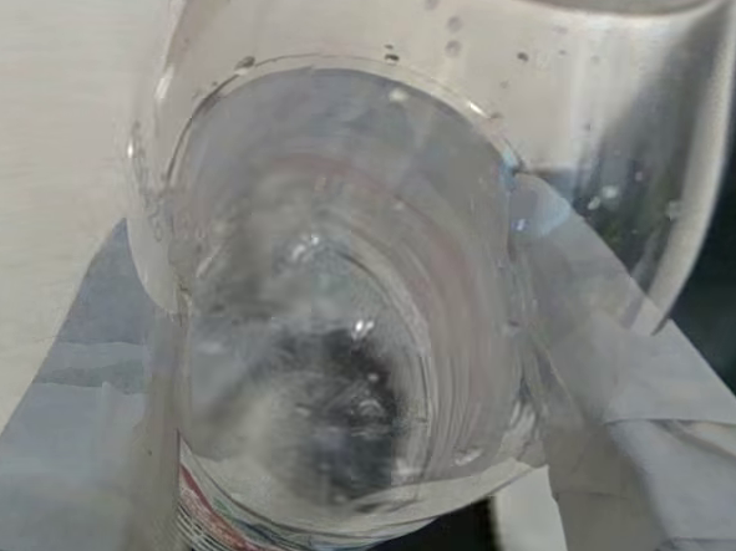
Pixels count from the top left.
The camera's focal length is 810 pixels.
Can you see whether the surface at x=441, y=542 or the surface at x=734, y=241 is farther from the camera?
surface at x=441, y=542

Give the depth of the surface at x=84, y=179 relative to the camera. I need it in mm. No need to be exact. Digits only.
436

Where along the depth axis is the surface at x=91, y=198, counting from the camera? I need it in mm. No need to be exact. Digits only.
431

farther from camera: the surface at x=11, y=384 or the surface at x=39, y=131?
surface at x=39, y=131

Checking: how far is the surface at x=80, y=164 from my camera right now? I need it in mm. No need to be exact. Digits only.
440

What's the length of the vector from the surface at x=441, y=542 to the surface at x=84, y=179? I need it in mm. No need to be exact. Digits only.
268

